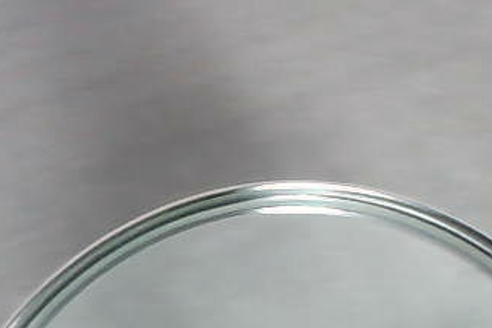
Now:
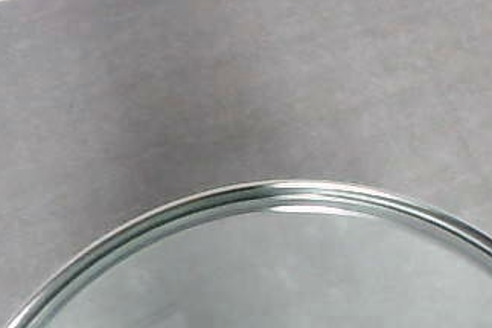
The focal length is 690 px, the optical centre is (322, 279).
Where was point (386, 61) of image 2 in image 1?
[273, 72]
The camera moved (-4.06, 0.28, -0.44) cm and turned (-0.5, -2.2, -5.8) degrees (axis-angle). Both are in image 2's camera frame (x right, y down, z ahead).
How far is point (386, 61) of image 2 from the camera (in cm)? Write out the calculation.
In image 1: (273, 72)
Lens distortion: small
Corrected for the turn = (273, 72) rotated by (0.5, 2.2, 5.8) degrees = (321, 63)
Disparity in x = 321 − 386 = -65 px
Pixels from centre = 321 − 322 = -1 px
Depth = (focal length × move right − pixels from centre × move ahead) / disparity = (690 × (-4.06) − (-1) × (-0.44)) / (-65) = (-2801.4 − 0.44) / (-65) = -2801.84 / (-65) = 43.1 cm
